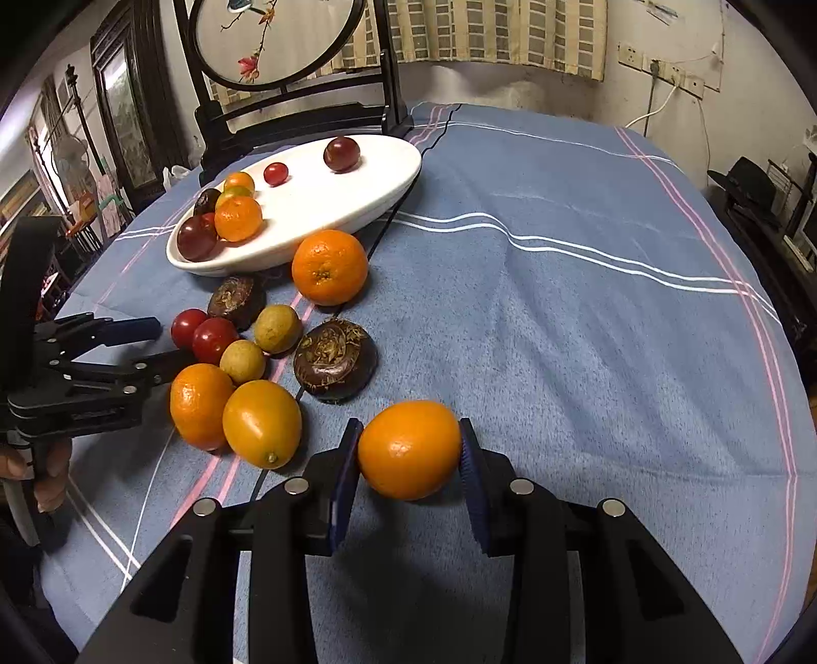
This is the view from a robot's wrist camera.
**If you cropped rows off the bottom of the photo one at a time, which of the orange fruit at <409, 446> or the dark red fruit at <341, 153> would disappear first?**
the orange fruit

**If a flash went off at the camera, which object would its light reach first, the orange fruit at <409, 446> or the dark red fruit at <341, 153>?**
the orange fruit

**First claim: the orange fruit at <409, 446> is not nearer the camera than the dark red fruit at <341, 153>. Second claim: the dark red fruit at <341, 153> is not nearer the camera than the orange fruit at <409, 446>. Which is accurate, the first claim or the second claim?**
the second claim

